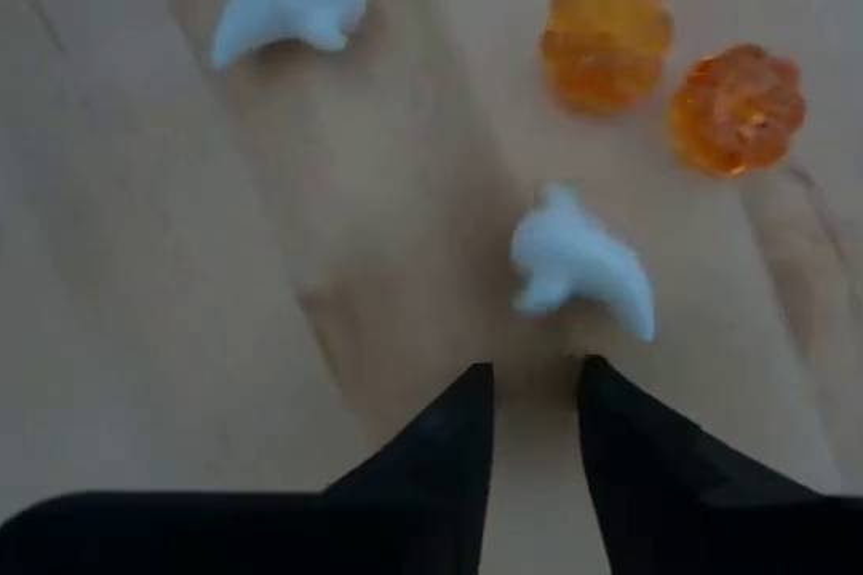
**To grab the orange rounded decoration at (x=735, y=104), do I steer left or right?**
Going by the photo, right.

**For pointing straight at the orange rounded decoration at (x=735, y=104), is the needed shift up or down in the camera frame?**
It has to go up to point at the orange rounded decoration at (x=735, y=104).

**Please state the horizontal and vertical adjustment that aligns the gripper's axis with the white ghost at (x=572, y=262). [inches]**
Roughly 0.2 in to the right and 1.1 in up.

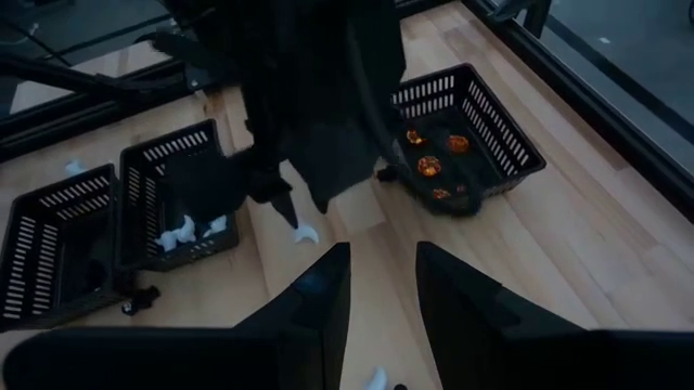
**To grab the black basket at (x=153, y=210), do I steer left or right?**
Going by the photo, left.

